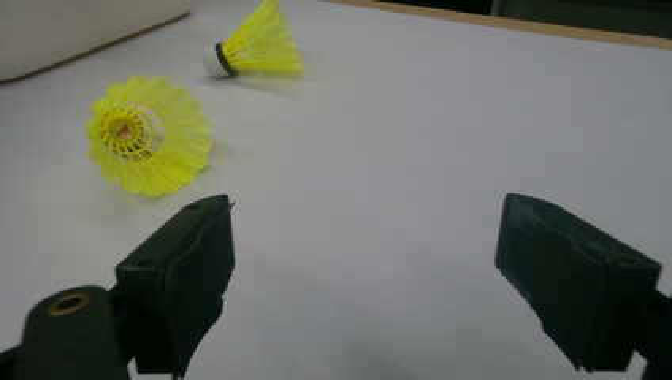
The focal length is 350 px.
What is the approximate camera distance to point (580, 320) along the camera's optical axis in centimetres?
7.0

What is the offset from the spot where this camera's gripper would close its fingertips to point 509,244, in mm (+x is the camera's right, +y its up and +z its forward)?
(38, -8, -20)

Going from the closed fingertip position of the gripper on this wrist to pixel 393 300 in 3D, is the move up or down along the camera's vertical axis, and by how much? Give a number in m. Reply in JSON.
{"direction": "down", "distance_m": 0.042}

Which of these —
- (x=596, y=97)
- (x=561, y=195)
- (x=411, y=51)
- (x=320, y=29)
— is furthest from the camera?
(x=320, y=29)

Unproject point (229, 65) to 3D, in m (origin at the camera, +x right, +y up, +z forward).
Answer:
(-0.090, 0.106, 0.292)

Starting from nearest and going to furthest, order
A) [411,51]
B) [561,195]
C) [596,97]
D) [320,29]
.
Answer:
1. [561,195]
2. [596,97]
3. [411,51]
4. [320,29]

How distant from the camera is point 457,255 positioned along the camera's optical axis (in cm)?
16.7

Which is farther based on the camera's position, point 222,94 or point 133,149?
point 222,94

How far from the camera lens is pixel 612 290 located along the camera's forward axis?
0.064m

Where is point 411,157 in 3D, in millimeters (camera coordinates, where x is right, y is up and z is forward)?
(48, 21, 221)

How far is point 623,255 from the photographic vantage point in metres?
0.066

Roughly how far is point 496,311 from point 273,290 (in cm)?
9.7

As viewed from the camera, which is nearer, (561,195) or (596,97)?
(561,195)

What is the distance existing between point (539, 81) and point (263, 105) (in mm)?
232

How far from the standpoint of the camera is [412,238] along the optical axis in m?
0.175

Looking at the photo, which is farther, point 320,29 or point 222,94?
point 320,29

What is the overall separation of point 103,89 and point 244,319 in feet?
0.859

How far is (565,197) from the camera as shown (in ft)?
0.635

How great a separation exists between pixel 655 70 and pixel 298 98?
1.035 ft

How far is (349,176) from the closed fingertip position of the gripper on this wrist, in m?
0.097

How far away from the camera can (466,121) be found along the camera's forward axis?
0.250m

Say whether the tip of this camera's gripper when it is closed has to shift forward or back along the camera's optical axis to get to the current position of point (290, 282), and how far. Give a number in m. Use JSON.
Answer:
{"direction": "forward", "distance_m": 0.045}

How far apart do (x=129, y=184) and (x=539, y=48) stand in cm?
37.6

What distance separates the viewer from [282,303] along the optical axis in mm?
150

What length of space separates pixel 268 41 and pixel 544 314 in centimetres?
26.6

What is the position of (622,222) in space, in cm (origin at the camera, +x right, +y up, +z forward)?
(15.1, -1.7, 18.0)

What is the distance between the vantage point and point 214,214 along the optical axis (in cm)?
8.3
